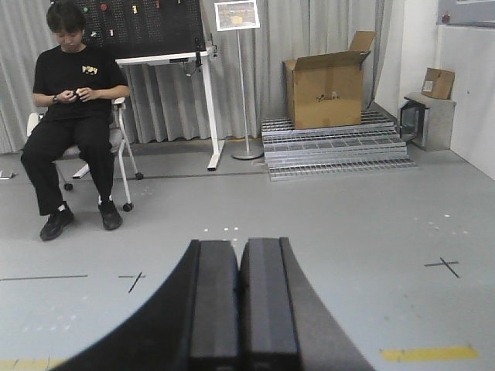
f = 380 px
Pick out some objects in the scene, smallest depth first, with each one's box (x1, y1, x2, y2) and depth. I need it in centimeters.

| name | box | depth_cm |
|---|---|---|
| white rolling chair | [27, 97, 144, 212] | 228.0 |
| black pegboard | [70, 0, 206, 59] | 255.7 |
| sign stand | [214, 0, 264, 160] | 267.1 |
| metal grating platform | [261, 111, 416, 181] | 268.7 |
| small cardboard box | [422, 68, 455, 99] | 271.5 |
| large cardboard box | [284, 31, 376, 129] | 276.5 |
| gray metal box | [399, 92, 456, 151] | 277.1 |
| white standing desk | [116, 46, 224, 171] | 309.4 |
| gray curtain | [370, 0, 393, 101] | 315.1 |
| gray curtain | [0, 0, 391, 153] | 339.8 |

